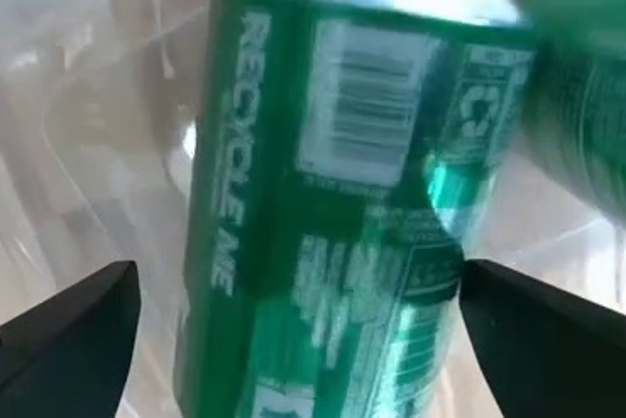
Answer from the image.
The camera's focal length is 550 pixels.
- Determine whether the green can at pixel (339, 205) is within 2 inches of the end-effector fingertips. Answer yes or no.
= Yes.
